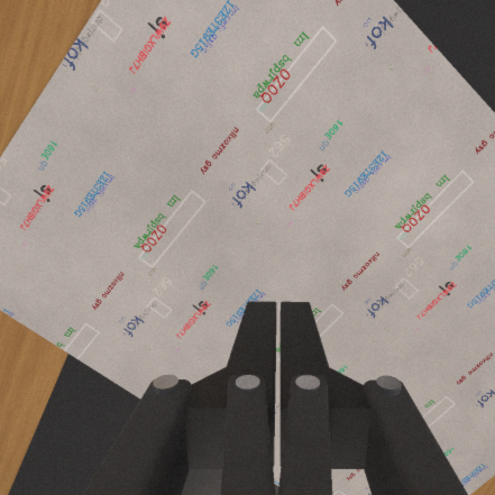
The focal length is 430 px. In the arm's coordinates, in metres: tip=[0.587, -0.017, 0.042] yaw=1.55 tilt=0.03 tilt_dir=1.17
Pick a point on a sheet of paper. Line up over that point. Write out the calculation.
Sheet of paper: pixel (301, 202)
Where the gripper would land: (274, 248)
Offset right in the picture ≈ 0.012 m
Offset up in the picture ≈ 0.021 m
Picture right, in the arm's axes = (cos(yaw), sin(yaw)) = (cos(1.55), sin(1.55)) = (0.021, 1.000)
Picture up, in the arm's axes = (-sin(yaw), cos(yaw)) = (-1.000, 0.021)
Move = offset right · picture right + offset up · picture up = 0.012 · (0.021, 1.000) + 0.021 · (-1.000, 0.021) = (-0.021, 0.012) m
Goal = tip + move = (0.587, -0.017) + (-0.021, 0.012) = (0.566, -0.005) m
Distance to move = √((-0.021)² + 0.012²) = 0.024 m
Already lined up (within 0.02 m)? 0.024 ≥ 0.02, so no
